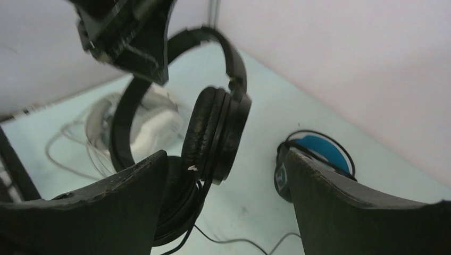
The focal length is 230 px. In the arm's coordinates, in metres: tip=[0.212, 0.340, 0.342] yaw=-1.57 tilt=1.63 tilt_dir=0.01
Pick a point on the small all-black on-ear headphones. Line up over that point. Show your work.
Small all-black on-ear headphones: at (221, 110)
Going straight down, the gripper lands at: (226, 155)
Offset right in the image ≈ -0.005 m
Offset up in the image ≈ 0.020 m
Image right, in the arm's axes = (cos(yaw), sin(yaw)) = (cos(-1.57), sin(-1.57)) = (0.001, -1.000)
Image up, in the arm's axes = (-sin(yaw), cos(yaw)) = (1.000, 0.001)
Move = offset right × image right + offset up × image up = -0.005 × (0.001, -1.000) + 0.020 × (1.000, 0.001) = (0.020, 0.005) m
New position = tip + move = (0.212, 0.340) + (0.020, 0.005) = (0.232, 0.345) m
Distance to move = √(0.020² + 0.005²) = 0.021 m
Lined up before the move (within 0.02 m)? 0.021 ≥ 0.02, so no
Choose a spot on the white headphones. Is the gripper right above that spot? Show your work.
White headphones: at (157, 126)
Going straight down, the gripper lands at: (226, 155)
Offset right in the image ≈ -0.115 m
Offset up in the image ≈ 0.219 m
Image right, in the arm's axes = (cos(yaw), sin(yaw)) = (cos(-1.57), sin(-1.57)) = (0.001, -1.000)
Image up, in the arm's axes = (-sin(yaw), cos(yaw)) = (1.000, 0.001)
Move = offset right × image right + offset up × image up = -0.115 × (0.001, -1.000) + 0.219 × (1.000, 0.001) = (0.219, 0.115) m
New position = tip + move = (0.212, 0.340) + (0.219, 0.115) = (0.431, 0.455) m
Distance to move = √(0.219² + 0.115²) = 0.247 m
Lined up (within 0.02 m)? 0.247 ≥ 0.02, so no
